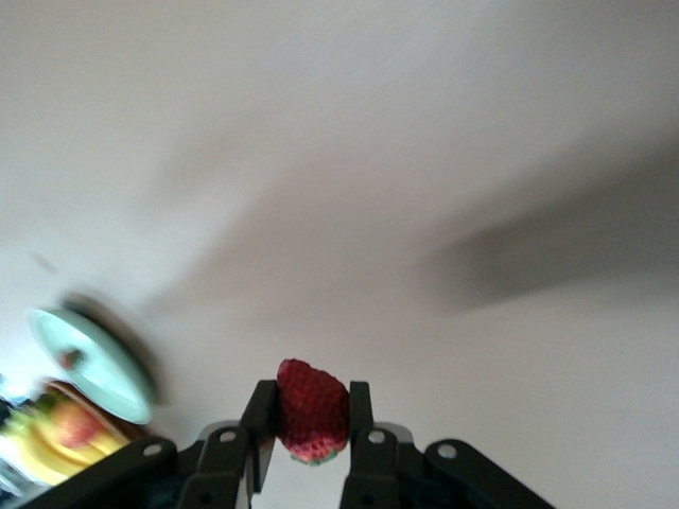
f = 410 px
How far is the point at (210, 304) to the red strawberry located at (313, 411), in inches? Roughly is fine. 9 inches
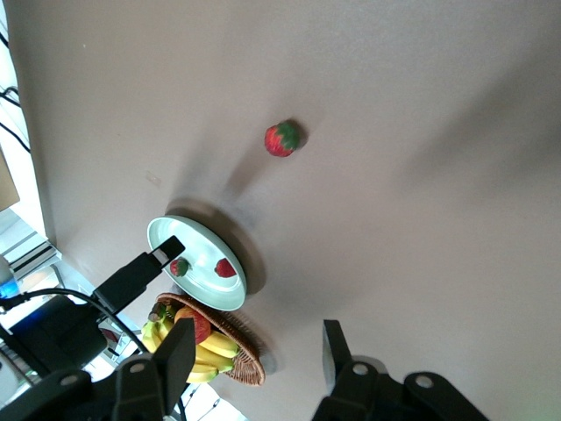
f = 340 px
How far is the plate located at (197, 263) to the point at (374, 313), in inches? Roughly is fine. 12 inches
